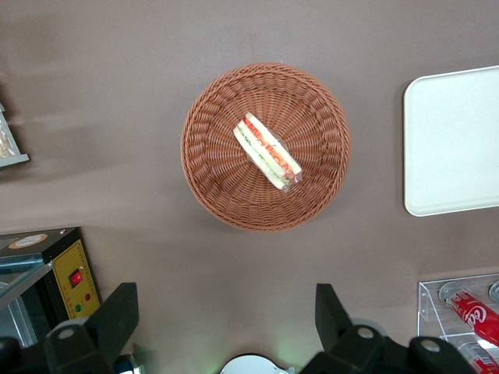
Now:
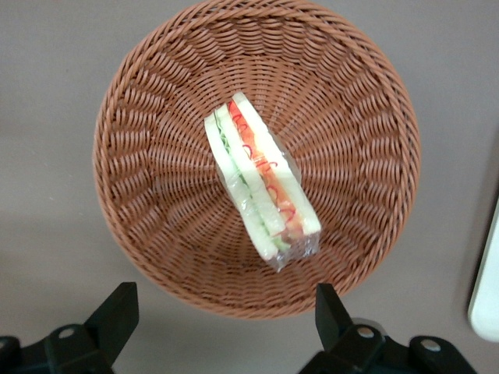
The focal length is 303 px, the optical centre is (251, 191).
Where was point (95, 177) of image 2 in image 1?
[184, 172]
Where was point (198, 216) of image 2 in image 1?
[239, 183]
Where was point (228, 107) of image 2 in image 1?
[244, 121]
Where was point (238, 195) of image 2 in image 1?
[260, 164]
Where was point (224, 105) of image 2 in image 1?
[242, 120]
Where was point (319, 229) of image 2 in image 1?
[301, 170]
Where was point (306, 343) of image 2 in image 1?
[316, 244]
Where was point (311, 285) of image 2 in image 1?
[308, 205]
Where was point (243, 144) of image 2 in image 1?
[257, 139]
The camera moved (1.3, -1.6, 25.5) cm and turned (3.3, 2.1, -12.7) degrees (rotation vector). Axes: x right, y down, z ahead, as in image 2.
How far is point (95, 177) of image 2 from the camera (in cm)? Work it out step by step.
Match in image 1: (184, 172)
Lens distortion: small
Corrected for the turn = (184, 172) rotated by (-3.3, -2.1, 12.7) degrees = (177, 174)
Shift in x = 177 - 95 = 82 px
Pixels from centre = 177 - 251 = -74 px
Depth = (focal length × move right - pixels from centre × move ahead) / shift = (303 × 1.3 - (-74) × 25.5) / 82 = (393.9 - (-1887)) / 82 = 2280.9 / 82 = 27.8 cm
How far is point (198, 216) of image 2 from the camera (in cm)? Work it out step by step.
Match in image 1: (239, 183)
Lens distortion: small
Corrected for the turn = (239, 183) rotated by (-3.3, -2.1, 12.7) degrees = (228, 197)
Shift in x = 228 - 198 = 30 px
Pixels from centre = 228 - 251 = -23 px
Depth = (focal length × move right - pixels from centre × move ahead) / shift = (303 × 1.3 - (-23) × 25.5) / 30 = (393.9 - (-586.5)) / 30 = 980.4 / 30 = 32.7 cm
